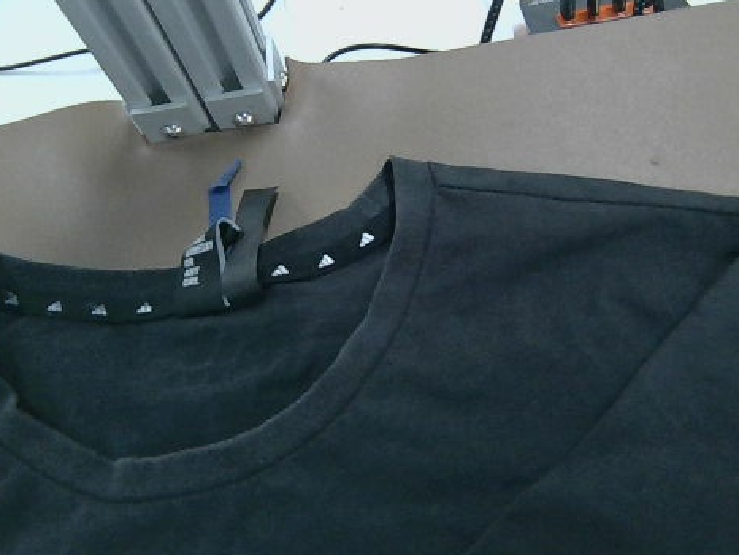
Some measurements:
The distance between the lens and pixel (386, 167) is 0.310 m.
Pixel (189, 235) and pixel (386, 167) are 0.089 m apart.
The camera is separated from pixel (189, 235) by 0.317 m.
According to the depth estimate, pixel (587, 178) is 0.297 m from the camera.
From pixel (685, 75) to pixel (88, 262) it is 0.272 m.
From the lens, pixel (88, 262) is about 0.320 m away.
